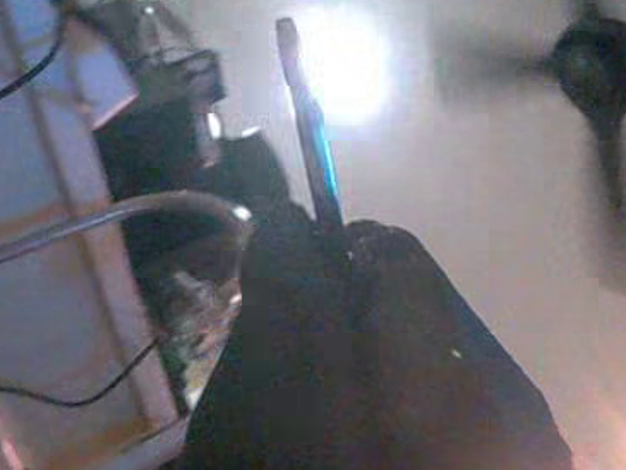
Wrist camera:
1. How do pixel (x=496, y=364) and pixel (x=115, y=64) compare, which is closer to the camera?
pixel (x=496, y=364)
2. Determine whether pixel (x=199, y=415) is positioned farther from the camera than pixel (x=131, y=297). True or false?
false
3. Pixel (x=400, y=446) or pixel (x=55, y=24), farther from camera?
pixel (x=55, y=24)
